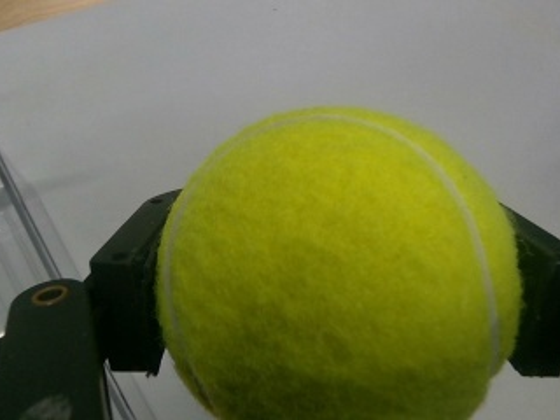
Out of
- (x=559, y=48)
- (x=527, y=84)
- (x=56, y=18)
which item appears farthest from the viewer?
(x=559, y=48)

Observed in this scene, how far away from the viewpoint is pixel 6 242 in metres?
0.20

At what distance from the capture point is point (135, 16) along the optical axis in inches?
10.63

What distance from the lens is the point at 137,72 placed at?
25.6 cm

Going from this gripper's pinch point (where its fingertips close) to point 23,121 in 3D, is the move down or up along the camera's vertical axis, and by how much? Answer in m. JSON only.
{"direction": "up", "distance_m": 0.056}

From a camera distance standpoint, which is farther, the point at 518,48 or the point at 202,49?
the point at 518,48

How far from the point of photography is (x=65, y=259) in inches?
8.25

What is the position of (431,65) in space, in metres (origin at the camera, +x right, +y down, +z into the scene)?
(0.130, -0.124, 0.324)

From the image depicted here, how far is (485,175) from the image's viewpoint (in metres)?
0.30

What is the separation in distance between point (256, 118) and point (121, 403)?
0.625ft

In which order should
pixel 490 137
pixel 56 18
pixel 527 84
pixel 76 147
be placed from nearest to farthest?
pixel 76 147 → pixel 56 18 → pixel 490 137 → pixel 527 84

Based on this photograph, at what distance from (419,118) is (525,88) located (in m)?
0.13

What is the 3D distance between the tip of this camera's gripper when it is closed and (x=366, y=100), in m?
0.21

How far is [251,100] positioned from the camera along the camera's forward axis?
270mm

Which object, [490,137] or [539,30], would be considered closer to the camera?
[490,137]

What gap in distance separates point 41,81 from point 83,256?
0.12m

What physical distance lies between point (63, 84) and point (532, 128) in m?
0.37

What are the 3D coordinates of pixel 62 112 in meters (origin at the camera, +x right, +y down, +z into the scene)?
(-0.136, -0.061, 0.236)

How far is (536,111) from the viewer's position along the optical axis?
13.29 inches

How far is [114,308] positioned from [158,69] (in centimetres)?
22.8

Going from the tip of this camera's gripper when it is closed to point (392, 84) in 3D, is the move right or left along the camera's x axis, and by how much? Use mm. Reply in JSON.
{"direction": "right", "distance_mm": 82}

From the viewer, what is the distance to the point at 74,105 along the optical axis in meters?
0.24

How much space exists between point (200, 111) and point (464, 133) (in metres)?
0.21

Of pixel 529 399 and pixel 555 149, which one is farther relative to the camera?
pixel 555 149

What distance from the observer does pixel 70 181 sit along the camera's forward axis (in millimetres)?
224

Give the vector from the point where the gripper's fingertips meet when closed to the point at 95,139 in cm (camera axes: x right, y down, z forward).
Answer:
(-12.4, -4.6, 12.3)

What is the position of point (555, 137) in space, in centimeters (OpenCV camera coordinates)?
(24.2, -6.4, 33.2)
